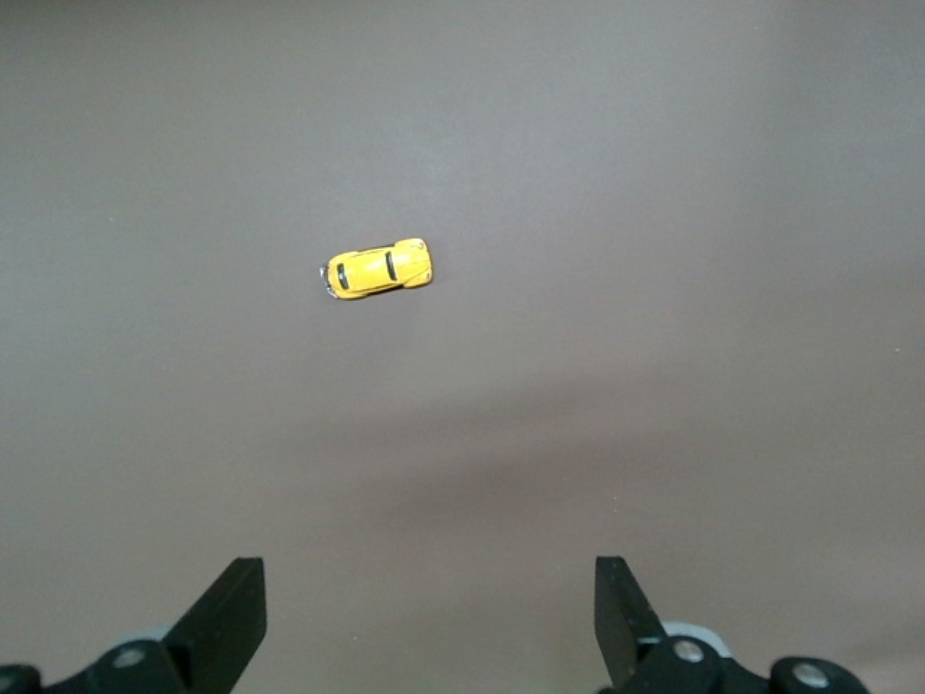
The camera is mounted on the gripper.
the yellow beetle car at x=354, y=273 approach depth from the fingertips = 40 centimeters.
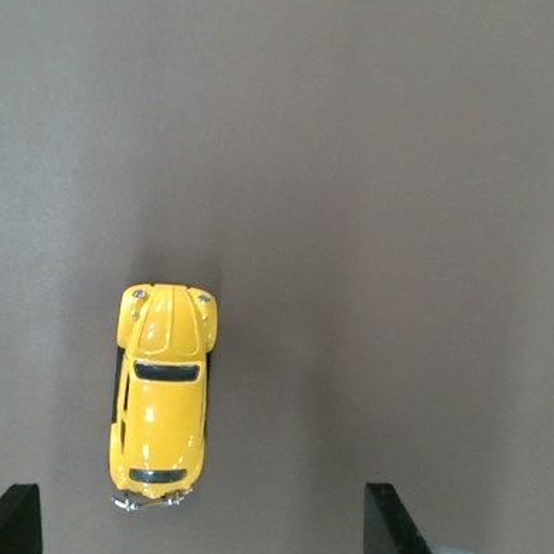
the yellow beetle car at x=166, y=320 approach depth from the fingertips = 9 centimeters.
